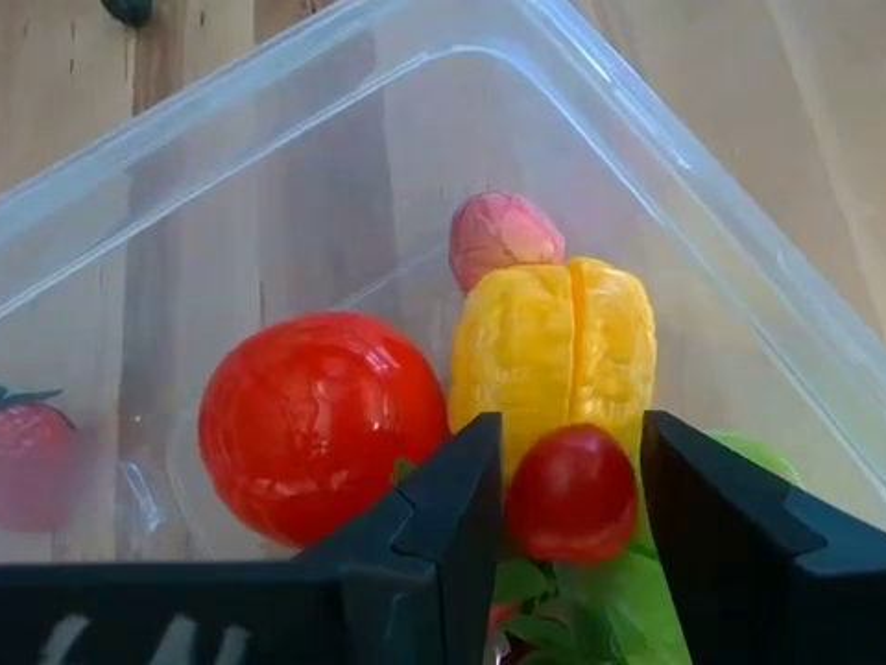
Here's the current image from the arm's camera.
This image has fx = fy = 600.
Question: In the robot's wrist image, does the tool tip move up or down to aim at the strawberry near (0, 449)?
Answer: Down, toward the strawberry near (0, 449).

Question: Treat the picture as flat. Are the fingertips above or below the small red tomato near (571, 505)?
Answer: In the picture, the fingertips are above the small red tomato near (571, 505).

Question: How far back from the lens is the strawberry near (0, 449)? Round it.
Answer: Depth: 7 inches.

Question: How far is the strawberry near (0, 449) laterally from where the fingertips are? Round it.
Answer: It comes to 6 inches left.

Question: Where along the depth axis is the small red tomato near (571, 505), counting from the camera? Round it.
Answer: Looks like 4 inches.

